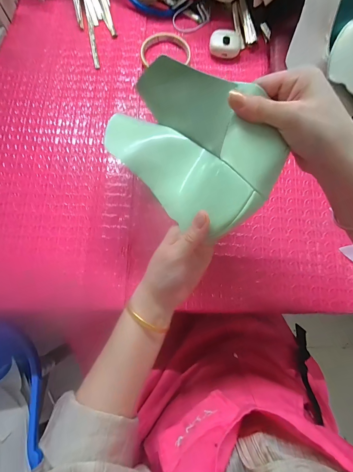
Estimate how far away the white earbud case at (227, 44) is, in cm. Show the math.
Edge pixels: (209, 44), (241, 44)
Real size ~ 5.5 cm
Apparent size = 241 - 209 = 32 px
Focal length ~ 240 px
Depth = focal length * real size / apparent size = 240 * 5.5 / 32 = 41.2 cm
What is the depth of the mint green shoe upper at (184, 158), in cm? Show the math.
Edge pixels: (142, 73), (264, 203)
Real size ~ 16.8 cm
Apparent size = sqrt((264 - 142)**2 + (203 - 73)**2) = 178 px
Depth = focal length * real size / apparent size = 240 * 16.8 / 178 = 22.7 cm
